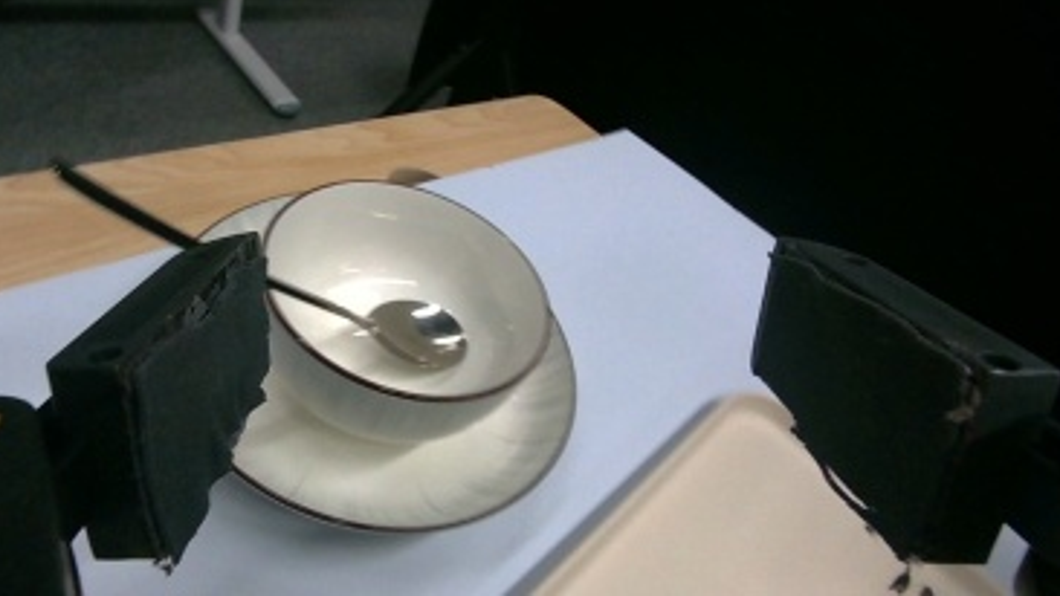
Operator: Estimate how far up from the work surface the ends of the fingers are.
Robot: The fingertips are 0.163 m off the work surface.
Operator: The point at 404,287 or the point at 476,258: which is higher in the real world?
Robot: Of the point at 404,287 and the point at 476,258, the point at 476,258 is higher.
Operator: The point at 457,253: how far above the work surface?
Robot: Measured up from the work surface, the point at 457,253 is at 0.058 m.
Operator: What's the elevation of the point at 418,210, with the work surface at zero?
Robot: The point at 418,210 is 0.067 m above the work surface.
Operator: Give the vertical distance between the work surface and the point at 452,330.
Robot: Measured up from the work surface, the point at 452,330 is at 0.039 m.
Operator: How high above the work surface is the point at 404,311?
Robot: Measured up from the work surface, the point at 404,311 is at 0.037 m.
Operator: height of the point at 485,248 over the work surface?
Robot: Relative to the work surface, the height of the point at 485,248 is 0.066 m.
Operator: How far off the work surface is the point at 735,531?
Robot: Relative to the work surface, the height of the point at 735,531 is 0.000 m.
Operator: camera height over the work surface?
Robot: The camera is 0.236 m above the work surface.
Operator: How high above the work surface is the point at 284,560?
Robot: The point at 284,560 is 0.000 m above the work surface.
